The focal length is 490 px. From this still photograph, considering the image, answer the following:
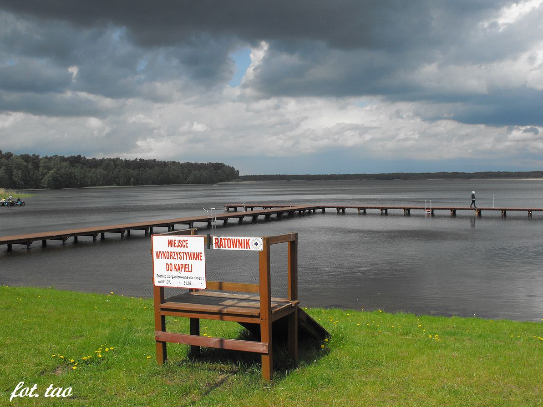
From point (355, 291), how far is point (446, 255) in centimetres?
1157

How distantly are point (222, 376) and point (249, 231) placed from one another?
118 ft

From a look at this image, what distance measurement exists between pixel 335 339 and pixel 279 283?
36.7 ft

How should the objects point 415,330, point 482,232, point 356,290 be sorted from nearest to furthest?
1. point 415,330
2. point 356,290
3. point 482,232

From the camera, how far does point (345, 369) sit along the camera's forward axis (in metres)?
6.87

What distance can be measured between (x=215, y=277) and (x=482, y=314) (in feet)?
36.1

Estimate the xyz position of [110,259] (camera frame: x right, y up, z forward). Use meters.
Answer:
(-8.85, -3.11, 26.72)

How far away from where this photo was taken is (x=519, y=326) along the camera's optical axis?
36.1ft

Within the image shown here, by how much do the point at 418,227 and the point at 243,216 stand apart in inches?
773

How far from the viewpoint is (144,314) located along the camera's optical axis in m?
11.1

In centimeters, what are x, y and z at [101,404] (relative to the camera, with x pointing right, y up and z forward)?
(-200, -237, 570)

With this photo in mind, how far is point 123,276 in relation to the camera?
70.3 ft

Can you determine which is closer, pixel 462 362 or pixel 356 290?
pixel 462 362

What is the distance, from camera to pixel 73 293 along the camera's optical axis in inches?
579

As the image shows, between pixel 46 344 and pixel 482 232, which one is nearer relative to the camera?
pixel 46 344

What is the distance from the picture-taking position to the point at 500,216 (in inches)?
2141

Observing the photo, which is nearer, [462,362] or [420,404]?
[420,404]

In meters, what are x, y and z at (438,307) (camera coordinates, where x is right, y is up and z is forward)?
(5.27, -3.27, 15.32)

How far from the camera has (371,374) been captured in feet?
22.1

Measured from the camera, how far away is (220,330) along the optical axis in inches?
367

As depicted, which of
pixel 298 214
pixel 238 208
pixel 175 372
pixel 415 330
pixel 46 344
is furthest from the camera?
pixel 238 208

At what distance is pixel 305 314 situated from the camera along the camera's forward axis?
7651 millimetres

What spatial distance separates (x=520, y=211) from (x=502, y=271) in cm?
4168
